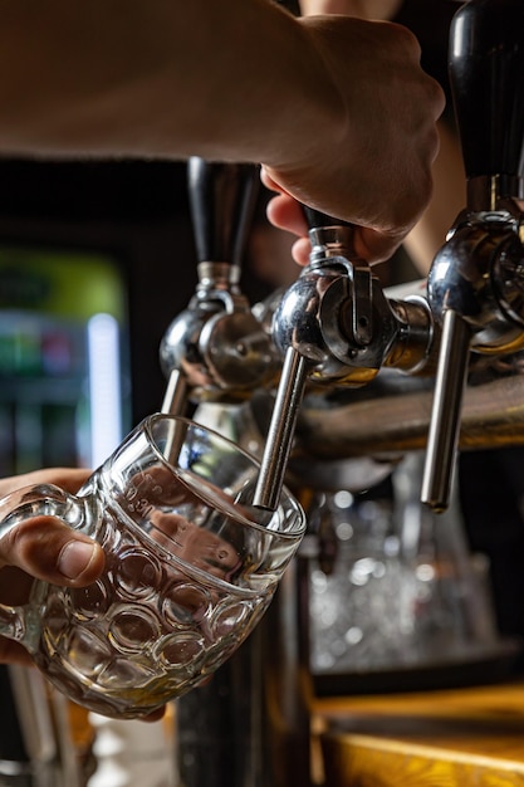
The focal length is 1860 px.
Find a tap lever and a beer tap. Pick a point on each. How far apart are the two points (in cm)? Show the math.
Tap lever: at (221, 208), depth ≈ 139.3 cm
Beer tap: at (336, 336), depth ≈ 106.1 cm
Gap in the image plane ≈ 12.8 cm
Depth gap = 139.3 - 106.1 = 33.2 cm
Straight-line distance = sqrt(gap in the image plane^2 + depth gap^2) = sqrt(12.8^2 + 33.2^2) = 35.6 cm
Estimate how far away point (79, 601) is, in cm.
109.5
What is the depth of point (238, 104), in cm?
100.1
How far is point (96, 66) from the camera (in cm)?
94.6
